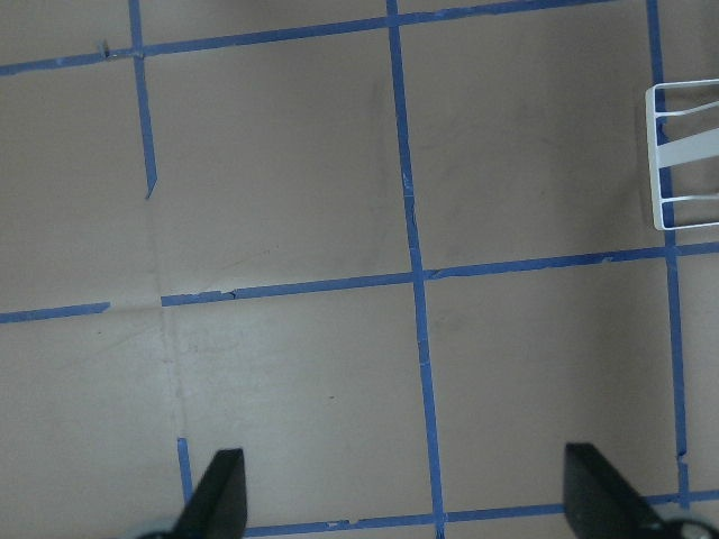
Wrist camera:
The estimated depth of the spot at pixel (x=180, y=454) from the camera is 519 mm.
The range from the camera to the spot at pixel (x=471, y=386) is 503 mm.
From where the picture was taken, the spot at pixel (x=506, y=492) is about 509 mm away.
